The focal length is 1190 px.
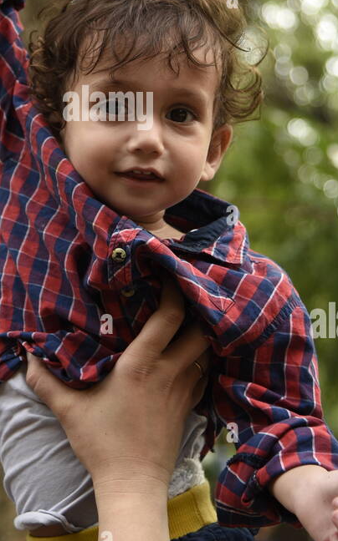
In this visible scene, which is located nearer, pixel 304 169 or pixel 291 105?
pixel 304 169

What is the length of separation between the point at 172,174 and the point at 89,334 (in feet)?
0.52

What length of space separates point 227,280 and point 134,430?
0.15m

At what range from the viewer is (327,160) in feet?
15.0

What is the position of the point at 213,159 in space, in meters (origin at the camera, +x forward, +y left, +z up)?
(1.15, -0.04, 0.11)

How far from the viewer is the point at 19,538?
2807mm

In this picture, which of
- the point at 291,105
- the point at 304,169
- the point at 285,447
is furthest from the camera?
the point at 291,105

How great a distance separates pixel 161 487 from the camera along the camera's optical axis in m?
1.00

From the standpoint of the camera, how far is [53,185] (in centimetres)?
104

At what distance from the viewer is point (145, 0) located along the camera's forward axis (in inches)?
41.2

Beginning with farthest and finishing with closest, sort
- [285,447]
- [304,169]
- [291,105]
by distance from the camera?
[291,105] > [304,169] > [285,447]

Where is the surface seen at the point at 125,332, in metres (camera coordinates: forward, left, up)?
(1.03, 0.04, -0.05)

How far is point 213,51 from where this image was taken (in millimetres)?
1037

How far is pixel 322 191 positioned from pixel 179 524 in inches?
149

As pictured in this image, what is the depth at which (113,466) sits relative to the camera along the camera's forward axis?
983 mm

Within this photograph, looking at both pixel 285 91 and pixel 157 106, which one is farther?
pixel 285 91

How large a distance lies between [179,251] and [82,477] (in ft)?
0.70

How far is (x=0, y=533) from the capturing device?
2828 mm

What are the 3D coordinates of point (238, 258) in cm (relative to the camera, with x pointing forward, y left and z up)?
(105, -6, 1)

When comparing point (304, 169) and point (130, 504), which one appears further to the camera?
point (304, 169)

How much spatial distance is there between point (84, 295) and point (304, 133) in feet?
16.8

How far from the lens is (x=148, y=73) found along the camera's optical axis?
99 centimetres

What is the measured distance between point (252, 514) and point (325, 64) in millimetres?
8014
